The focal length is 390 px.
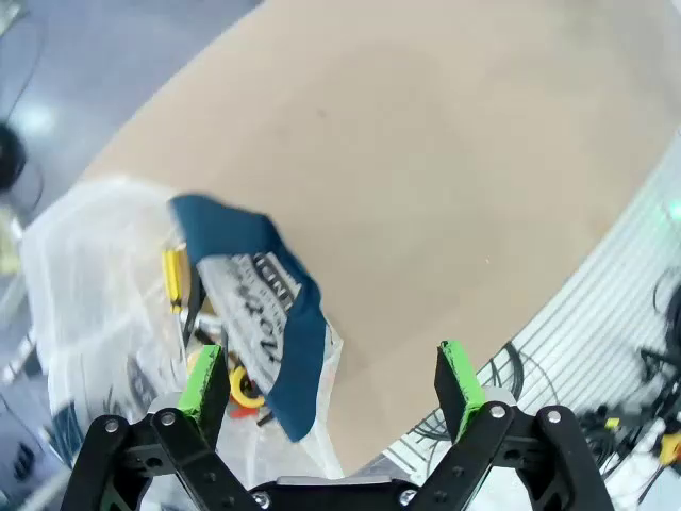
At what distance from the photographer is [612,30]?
0.470 m

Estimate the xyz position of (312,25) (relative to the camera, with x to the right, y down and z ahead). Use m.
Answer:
(-0.038, -0.327, 0.466)

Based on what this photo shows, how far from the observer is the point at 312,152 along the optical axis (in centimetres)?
48.5

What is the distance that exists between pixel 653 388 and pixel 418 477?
642mm

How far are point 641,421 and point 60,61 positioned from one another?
2573 mm

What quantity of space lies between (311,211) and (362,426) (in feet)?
1.026

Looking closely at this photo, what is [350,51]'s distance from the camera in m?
0.472

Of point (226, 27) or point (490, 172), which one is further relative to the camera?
point (226, 27)

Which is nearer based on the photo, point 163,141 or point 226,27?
point 163,141

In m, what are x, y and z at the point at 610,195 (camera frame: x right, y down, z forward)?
(0.430, -0.104, 0.501)

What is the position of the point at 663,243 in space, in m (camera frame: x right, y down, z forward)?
(0.753, -0.040, 0.668)

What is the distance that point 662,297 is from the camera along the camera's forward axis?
685 millimetres

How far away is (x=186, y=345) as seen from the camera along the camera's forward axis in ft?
1.642

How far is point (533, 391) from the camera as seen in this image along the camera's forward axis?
0.693m

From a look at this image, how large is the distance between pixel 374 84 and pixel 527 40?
0.261 meters

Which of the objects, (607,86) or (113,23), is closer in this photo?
(607,86)

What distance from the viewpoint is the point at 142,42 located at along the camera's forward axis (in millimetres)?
1352

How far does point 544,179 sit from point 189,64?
1.745 feet

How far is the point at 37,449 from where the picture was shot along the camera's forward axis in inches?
56.11

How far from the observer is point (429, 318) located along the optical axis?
1.676ft

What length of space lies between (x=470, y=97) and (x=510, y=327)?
33.1 cm
